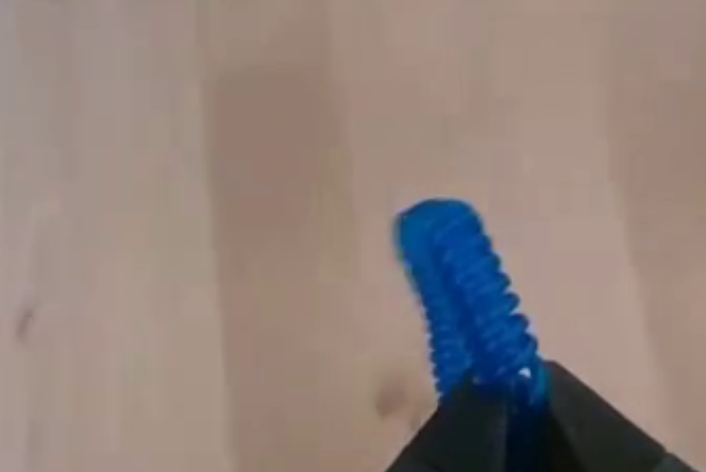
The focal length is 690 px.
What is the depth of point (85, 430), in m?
0.22
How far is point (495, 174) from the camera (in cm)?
24.3
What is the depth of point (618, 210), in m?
0.24
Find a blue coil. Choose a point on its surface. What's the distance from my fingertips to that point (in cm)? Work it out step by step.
Where the fingertips would meet: pixel (520, 409), depth: about 10.9 cm
Blue coil: pixel (485, 346), depth: about 10.0 cm
Ahead = object depth - fingertip depth = 10.0 - 10.9 = -0.9 cm
Right of the fingertips: about -0.6 cm
Down from the fingertips: about -1.1 cm
Total distance = sqrt(ahead^2 + right^2 + down^2) = sqrt((-0.9)^2 + (-0.6)^2 + (-1.1)^2) = 1.5 cm
